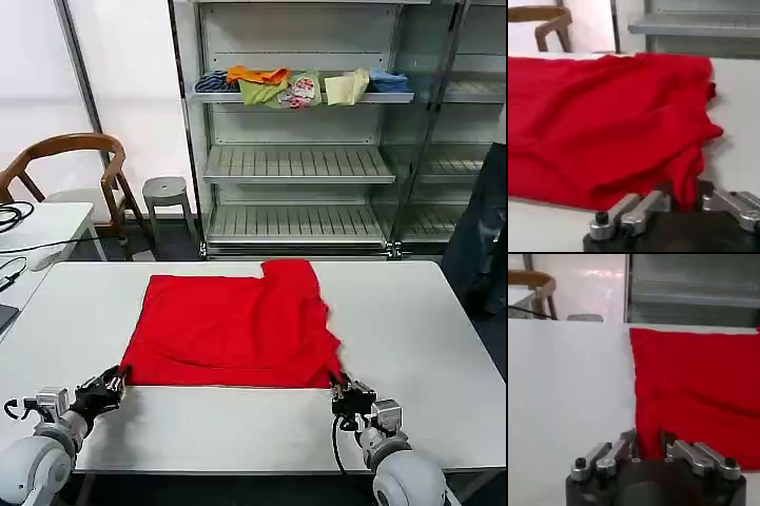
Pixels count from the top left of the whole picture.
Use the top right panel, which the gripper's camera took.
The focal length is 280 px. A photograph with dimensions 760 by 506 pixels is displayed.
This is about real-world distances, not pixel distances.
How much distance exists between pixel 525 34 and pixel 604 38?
0.564 metres

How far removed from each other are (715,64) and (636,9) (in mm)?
1002

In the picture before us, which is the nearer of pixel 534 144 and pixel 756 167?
pixel 756 167

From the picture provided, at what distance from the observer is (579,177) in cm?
24.6

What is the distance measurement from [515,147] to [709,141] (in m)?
0.194

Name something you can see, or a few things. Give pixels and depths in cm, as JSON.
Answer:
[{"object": "red cloth", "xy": [558, 119], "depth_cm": 35.2}]

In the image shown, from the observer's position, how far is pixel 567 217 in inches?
8.62

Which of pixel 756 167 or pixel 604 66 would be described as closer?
pixel 756 167

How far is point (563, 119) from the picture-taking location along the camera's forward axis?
13.80 inches

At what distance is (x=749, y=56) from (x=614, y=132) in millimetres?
1397

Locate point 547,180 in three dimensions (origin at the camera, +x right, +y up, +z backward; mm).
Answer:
(-72, -47, -250)

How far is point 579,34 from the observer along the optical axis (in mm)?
2074

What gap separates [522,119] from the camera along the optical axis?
34.8cm

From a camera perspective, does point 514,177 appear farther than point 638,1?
No

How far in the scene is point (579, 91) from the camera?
1.356 ft

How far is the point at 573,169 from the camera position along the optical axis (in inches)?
10.00

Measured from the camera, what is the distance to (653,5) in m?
1.553

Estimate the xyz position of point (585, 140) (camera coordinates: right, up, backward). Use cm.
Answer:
(-4.6, -1.5, -28.4)
